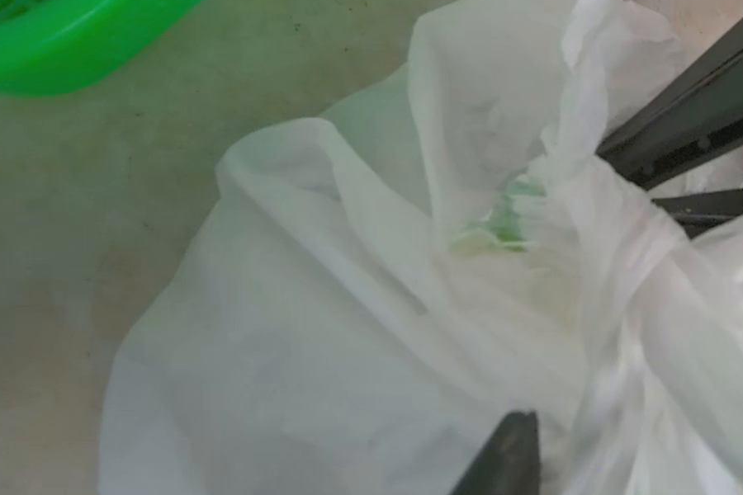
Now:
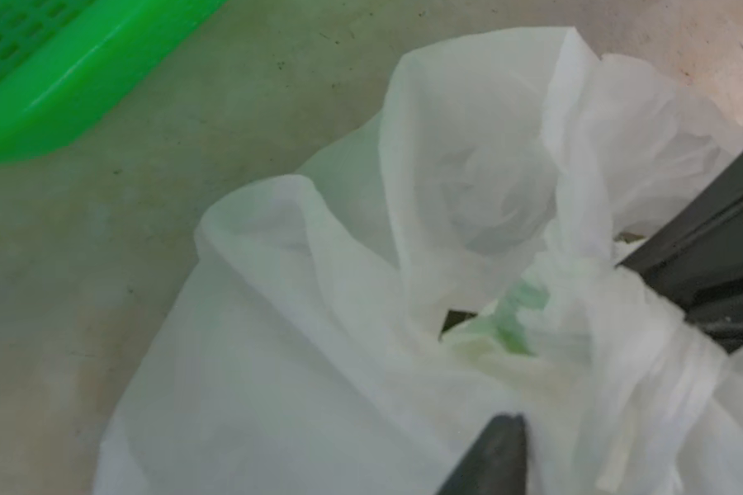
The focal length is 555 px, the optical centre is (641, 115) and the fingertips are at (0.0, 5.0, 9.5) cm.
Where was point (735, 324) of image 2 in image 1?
[697, 215]
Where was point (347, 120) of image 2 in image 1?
[356, 80]
